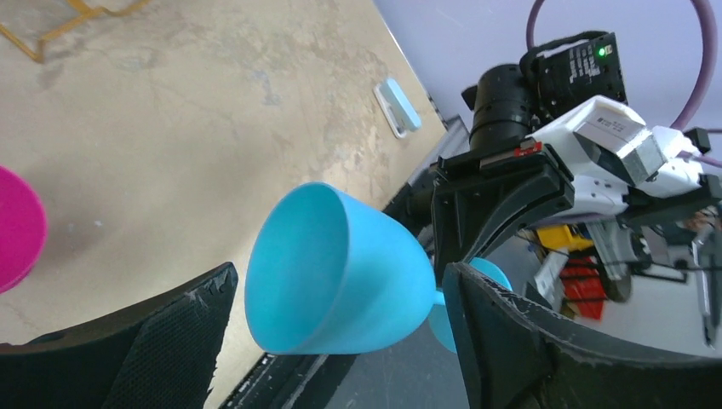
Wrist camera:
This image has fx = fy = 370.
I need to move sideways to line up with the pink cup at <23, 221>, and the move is 219mm left.
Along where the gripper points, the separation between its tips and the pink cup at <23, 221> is 73mm.
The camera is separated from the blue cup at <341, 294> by 149mm.
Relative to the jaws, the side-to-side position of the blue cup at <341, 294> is 2mm left.
